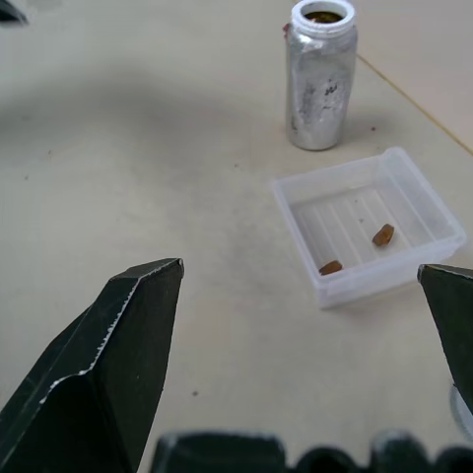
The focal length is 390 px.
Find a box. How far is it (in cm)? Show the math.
Pixel: (334, 207)
Opposite edges: (298, 247), (438, 195)
Size in pixels = sqrt((438 - 298)**2 + (247 - 195)**2) = 149 px
Actual size ~ 11.5 cm
Distance = focal length * actual size / size in pixels = 390 * 11.5 / 149 = 30.1 cm
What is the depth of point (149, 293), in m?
0.078
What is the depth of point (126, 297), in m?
0.071
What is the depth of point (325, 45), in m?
0.279
